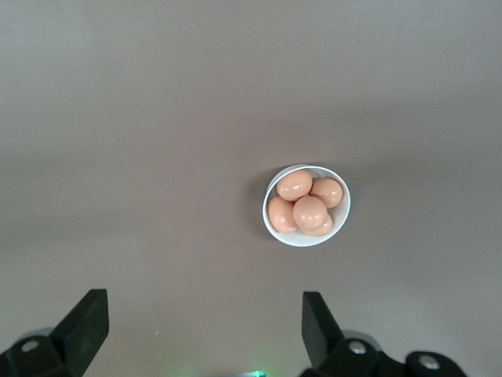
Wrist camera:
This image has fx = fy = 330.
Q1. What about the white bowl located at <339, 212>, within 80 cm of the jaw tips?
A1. yes

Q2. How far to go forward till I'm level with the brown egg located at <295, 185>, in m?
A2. approximately 0.277 m

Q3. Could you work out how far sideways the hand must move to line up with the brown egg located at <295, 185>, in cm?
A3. 9.9 cm right

